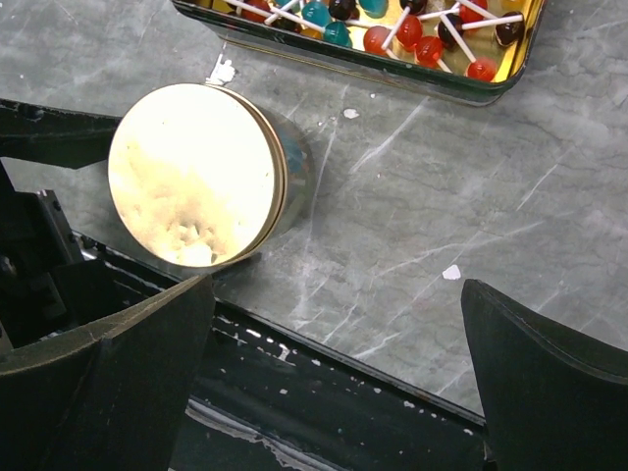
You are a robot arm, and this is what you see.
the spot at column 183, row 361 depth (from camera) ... 5 inches
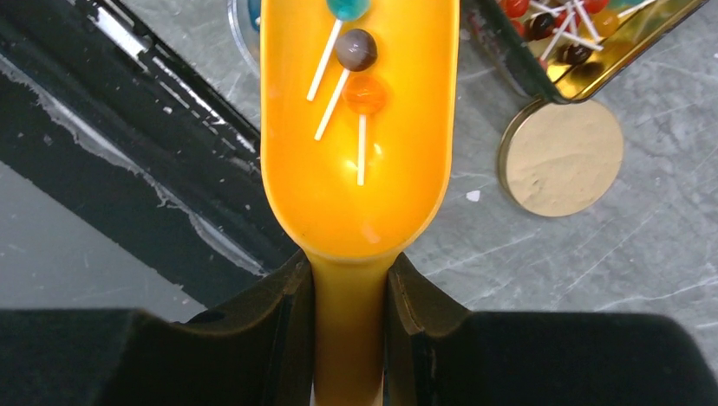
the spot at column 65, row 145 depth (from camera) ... 9 inches
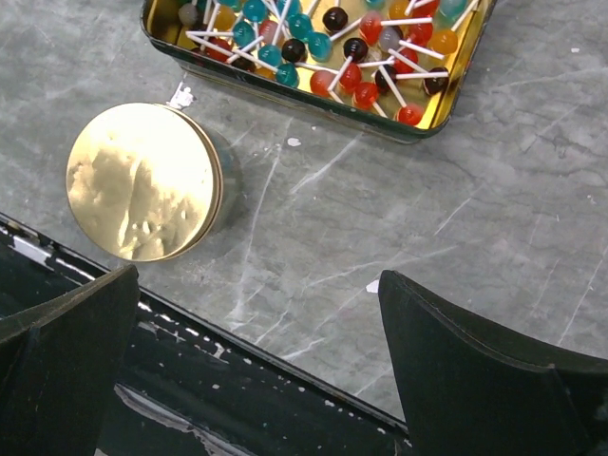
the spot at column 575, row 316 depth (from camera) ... 10 inches
